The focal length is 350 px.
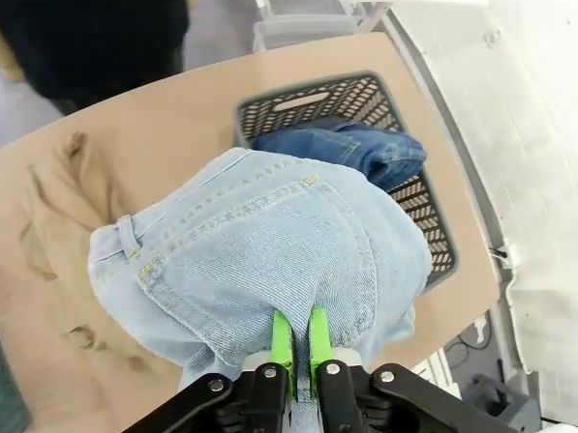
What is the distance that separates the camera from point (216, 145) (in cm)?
50.8

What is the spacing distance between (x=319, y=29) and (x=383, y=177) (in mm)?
1465

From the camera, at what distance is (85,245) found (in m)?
0.38

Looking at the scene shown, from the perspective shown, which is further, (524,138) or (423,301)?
(524,138)

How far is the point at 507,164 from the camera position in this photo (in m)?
1.49

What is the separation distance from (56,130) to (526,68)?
169.0 centimetres

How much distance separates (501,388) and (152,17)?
192.2 centimetres

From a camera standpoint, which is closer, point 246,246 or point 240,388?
point 240,388

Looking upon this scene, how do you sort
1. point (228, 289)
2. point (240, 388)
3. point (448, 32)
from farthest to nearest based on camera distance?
point (448, 32), point (228, 289), point (240, 388)

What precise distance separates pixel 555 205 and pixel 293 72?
1.44m

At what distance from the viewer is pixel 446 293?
571mm

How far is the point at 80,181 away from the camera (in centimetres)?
41.8

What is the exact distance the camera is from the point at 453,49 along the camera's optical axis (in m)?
1.53

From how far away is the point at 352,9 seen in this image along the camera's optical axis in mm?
1679

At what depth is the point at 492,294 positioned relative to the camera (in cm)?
60.0

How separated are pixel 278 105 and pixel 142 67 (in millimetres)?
316

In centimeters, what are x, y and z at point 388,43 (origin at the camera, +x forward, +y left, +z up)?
(63.6, -20.3, 35.6)

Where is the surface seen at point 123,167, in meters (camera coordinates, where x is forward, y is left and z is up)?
(0.466, 0.240, 0.071)

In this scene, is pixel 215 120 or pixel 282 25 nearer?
pixel 215 120

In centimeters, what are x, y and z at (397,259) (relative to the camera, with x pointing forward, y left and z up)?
(16.4, -5.3, -2.1)

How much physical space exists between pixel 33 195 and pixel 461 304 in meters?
0.72

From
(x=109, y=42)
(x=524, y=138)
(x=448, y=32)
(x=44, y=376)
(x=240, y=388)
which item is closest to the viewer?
(x=240, y=388)

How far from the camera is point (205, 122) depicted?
0.51 metres
